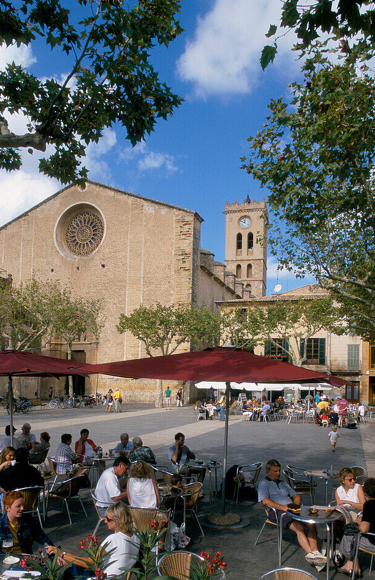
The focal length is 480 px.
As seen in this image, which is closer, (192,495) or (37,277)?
(192,495)

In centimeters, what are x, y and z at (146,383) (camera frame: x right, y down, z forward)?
(-298, 682, 3530)

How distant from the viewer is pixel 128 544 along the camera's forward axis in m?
3.84

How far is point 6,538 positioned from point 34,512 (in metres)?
2.09

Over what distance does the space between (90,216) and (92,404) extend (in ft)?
53.5

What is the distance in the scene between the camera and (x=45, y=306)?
30.6 metres

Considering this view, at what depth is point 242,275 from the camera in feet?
212

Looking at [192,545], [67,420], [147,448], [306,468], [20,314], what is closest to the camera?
[192,545]

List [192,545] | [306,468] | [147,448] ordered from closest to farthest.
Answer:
[192,545] → [147,448] → [306,468]

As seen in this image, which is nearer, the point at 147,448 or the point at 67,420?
the point at 147,448

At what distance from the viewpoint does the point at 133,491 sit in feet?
18.2

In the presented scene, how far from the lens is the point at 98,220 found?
130 feet

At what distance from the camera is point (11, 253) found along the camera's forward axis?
41681 mm

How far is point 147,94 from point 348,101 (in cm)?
340

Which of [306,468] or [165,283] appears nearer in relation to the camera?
[306,468]

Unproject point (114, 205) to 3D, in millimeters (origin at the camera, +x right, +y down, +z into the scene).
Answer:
(-5837, -6757, 38522)

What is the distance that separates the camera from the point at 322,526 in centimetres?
675

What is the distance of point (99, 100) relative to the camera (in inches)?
259

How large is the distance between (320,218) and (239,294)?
161ft

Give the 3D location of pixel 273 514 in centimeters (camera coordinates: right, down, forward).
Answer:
(102, 265, 569)

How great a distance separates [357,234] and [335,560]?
9.59 m

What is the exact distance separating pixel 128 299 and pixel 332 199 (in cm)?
2794

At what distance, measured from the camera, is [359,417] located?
2564 cm
